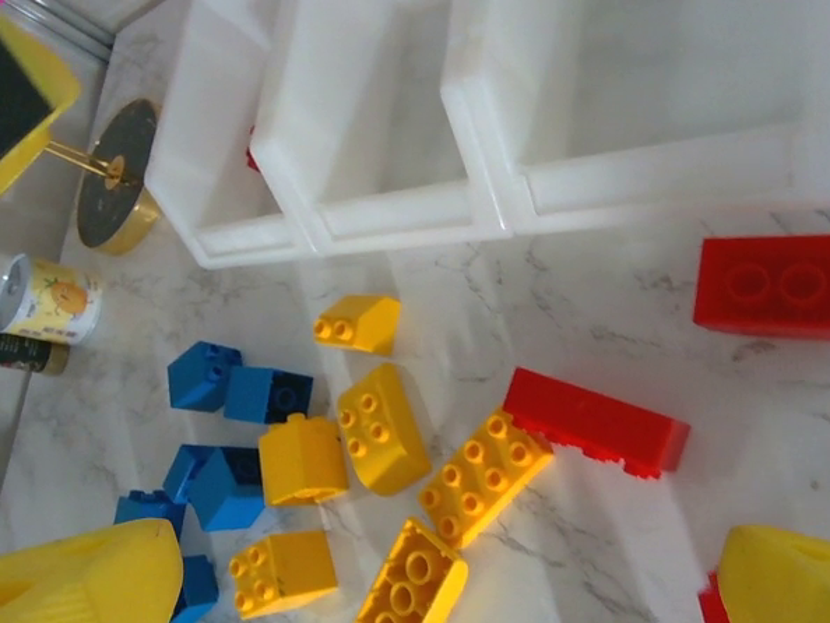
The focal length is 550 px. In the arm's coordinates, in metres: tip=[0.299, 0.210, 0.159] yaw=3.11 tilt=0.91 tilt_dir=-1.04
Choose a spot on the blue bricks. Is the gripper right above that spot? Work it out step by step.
Blue bricks: pixel (210, 375)
Spot straight below the gripper: (669, 531)
Gap right in the picture ≈ -0.262 m
Gap up in the picture ≈ 0.090 m
Picture right, in the arm's axes = (cos(yaw), sin(yaw)) = (cos(3.11), sin(3.11)) = (-1.000, 0.032)
Picture up, in the arm's axes = (-sin(yaw), cos(yaw)) = (-0.032, -1.000)
Move = gap right · picture right + gap up · picture up = -0.262 · (-1.000, 0.032) + 0.090 · (-0.032, -1.000) = (0.259, -0.098) m
Goal = tip + move = (0.299, 0.210) + (0.259, -0.098) = (0.558, 0.112) m
Distance to move = √(0.259² + (-0.098)²) = 0.277 m
Lined up (within 0.02 m)? 0.277 ≥ 0.02, so no
